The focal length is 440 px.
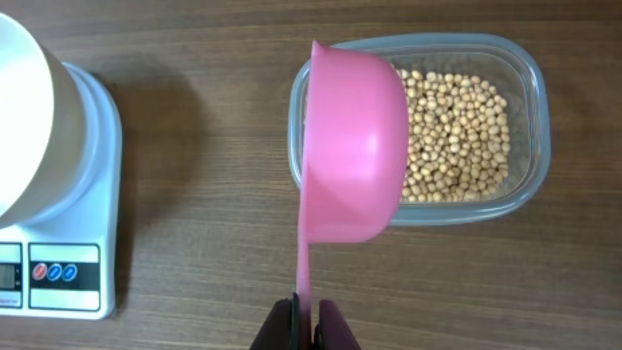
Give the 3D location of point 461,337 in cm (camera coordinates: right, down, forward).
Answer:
(11.0, 11.8, 32.0)

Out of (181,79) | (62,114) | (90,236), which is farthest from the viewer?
(181,79)

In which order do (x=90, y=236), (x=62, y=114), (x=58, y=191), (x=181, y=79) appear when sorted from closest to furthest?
(x=62, y=114) < (x=58, y=191) < (x=90, y=236) < (x=181, y=79)

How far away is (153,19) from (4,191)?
0.20 metres

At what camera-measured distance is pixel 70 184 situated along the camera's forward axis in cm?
33.3

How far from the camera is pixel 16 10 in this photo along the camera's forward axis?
422 mm

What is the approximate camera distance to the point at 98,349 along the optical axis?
0.36 metres

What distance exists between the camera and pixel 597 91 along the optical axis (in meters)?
0.33

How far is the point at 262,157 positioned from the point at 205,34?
0.413 feet

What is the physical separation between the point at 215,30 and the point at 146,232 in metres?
0.19

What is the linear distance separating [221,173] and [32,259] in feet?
0.57

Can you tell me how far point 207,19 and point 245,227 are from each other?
0.623 feet

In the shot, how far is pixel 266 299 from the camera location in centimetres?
34.6

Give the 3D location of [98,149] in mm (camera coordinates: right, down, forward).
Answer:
(-173, -21, 351)

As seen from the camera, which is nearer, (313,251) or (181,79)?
(313,251)

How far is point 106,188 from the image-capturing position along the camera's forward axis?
35.7 cm

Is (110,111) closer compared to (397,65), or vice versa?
(397,65)

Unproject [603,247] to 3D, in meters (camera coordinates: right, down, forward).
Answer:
(0.210, 0.052, 0.313)

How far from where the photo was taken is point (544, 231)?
32.0 centimetres

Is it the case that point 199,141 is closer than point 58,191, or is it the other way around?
point 58,191

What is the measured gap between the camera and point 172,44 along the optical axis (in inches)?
15.31

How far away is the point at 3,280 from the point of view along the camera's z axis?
0.36 metres

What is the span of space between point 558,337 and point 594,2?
0.839ft
